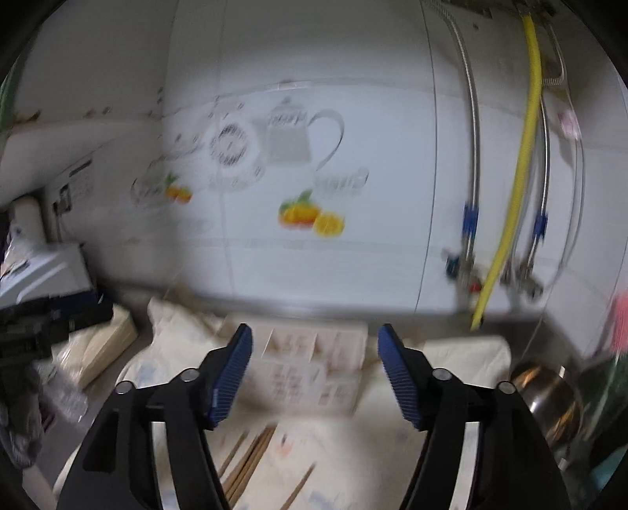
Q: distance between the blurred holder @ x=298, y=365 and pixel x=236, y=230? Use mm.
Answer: The distance separating the blurred holder @ x=298, y=365 and pixel x=236, y=230 is roughly 241 mm.
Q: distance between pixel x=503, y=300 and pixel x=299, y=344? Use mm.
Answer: The distance separating pixel x=503, y=300 and pixel x=299, y=344 is roughly 385 mm.
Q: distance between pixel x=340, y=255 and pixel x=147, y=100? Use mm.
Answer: The distance separating pixel x=340, y=255 and pixel x=147, y=100 is roughly 439 mm.
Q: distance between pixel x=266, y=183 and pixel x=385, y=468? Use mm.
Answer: The distance separating pixel x=266, y=183 and pixel x=385, y=468 is roughly 450 mm.
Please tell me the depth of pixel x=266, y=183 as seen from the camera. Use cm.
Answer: Measured from the camera, pixel x=266, y=183 is 34.6 cm away.
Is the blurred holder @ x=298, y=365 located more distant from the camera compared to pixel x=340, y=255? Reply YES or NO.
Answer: NO
